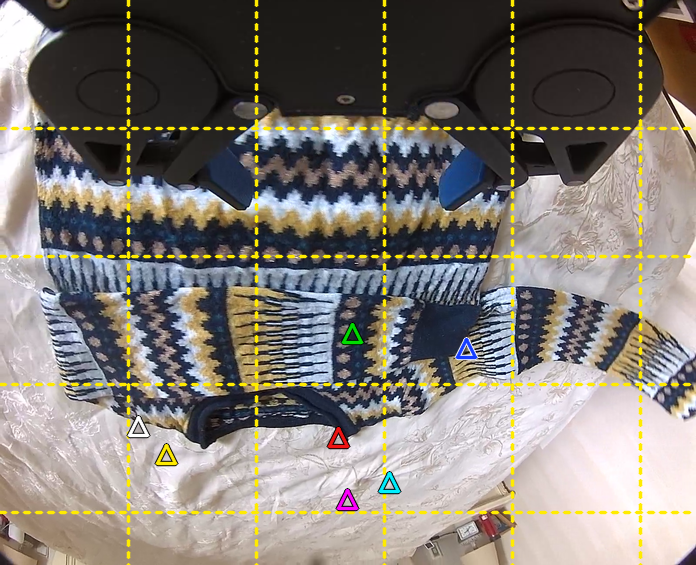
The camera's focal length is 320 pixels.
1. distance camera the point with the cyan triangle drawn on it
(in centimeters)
48.0
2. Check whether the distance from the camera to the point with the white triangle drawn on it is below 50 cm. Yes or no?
Yes.
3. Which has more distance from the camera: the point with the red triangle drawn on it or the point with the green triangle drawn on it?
point with the red triangle drawn on it
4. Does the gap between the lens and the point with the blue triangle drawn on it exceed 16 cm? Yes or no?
Yes.
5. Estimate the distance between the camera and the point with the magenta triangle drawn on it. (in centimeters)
49.1
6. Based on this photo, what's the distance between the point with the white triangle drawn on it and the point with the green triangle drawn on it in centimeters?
27.0
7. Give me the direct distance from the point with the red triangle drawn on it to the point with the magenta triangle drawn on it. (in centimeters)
24.1
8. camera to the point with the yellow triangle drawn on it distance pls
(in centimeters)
31.9
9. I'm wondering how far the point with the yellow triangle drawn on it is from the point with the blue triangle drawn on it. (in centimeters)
38.5
